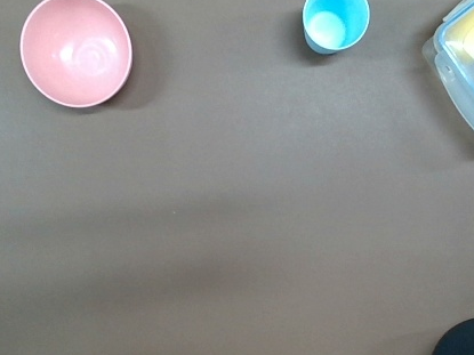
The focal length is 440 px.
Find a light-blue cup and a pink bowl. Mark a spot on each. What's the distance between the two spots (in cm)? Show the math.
Light-blue cup: at (337, 7), depth ~ 55.9 cm
Pink bowl: at (75, 39), depth ~ 56.7 cm
Difference in the image plane ~ 33.9 cm
Depth difference = 56.7 - 55.9 = 0.8 cm
Straight-line distance = sqrt(difference in the image plane**2 + depth difference**2) = sqrt(33.9**2 + 0.8**2) = 33.9 cm
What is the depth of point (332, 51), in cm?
54.8
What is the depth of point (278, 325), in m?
0.64
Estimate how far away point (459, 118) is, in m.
0.60
